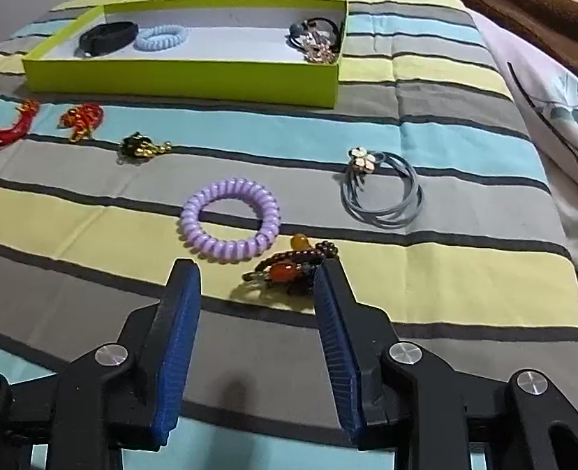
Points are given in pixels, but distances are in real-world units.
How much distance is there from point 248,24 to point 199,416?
37.1 centimetres

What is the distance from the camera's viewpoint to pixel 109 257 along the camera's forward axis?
204 millimetres

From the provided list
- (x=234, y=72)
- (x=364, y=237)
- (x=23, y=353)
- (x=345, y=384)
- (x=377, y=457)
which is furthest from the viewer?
(x=234, y=72)

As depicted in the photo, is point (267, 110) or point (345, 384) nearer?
point (345, 384)

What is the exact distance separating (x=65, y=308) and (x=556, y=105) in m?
0.469

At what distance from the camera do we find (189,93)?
0.985 feet

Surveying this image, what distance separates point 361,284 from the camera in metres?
0.194

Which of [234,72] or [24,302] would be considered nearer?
[24,302]

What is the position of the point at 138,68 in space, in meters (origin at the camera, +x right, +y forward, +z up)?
(-0.112, 0.289, 0.122)

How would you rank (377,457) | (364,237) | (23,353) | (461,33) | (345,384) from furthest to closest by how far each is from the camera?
1. (461,33)
2. (364,237)
3. (23,353)
4. (377,457)
5. (345,384)

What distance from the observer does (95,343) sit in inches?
6.70

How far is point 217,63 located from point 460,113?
0.574ft

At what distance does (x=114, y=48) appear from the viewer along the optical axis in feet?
1.200

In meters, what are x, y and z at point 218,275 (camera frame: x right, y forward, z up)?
(-0.033, 0.199, -0.019)

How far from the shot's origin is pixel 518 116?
0.923 feet

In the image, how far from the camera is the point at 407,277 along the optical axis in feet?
0.641

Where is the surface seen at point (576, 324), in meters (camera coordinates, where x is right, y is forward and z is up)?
(0.137, 0.169, -0.048)

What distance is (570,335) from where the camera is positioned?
165 millimetres

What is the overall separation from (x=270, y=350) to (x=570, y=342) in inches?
5.39

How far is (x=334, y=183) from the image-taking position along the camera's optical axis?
23.9 centimetres

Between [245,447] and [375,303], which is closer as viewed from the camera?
[245,447]

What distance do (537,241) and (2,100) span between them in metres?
0.431
